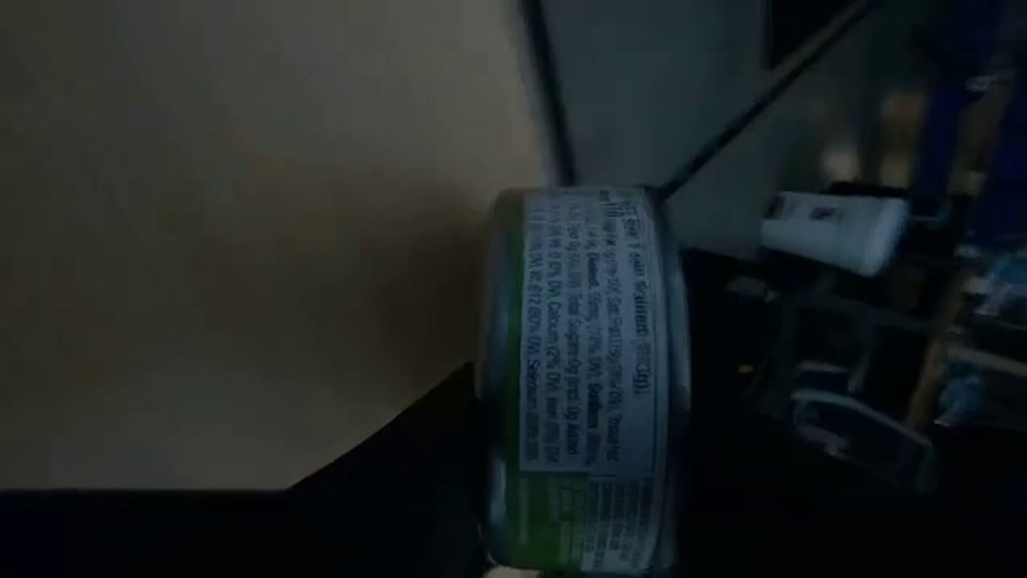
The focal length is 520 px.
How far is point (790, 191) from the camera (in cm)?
294.1
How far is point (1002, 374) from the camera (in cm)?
288.2
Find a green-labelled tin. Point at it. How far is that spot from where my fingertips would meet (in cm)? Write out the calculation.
Where the fingertips would meet: pixel (568, 380), depth: about 10.9 cm
Green-labelled tin: pixel (586, 378), depth: about 8.2 cm
Forward = object depth - fingertip depth = 8.2 - 10.9 = -2.7 cm
Right of the fingertips: about 0.0 cm
Down from the fingertips: about -0.5 cm
Distance = sqrt(forward^2 + right^2 + down^2) = sqrt((-2.7)^2 + 0.0^2 + (-0.5)^2) = 2.7 cm
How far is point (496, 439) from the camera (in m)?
0.083
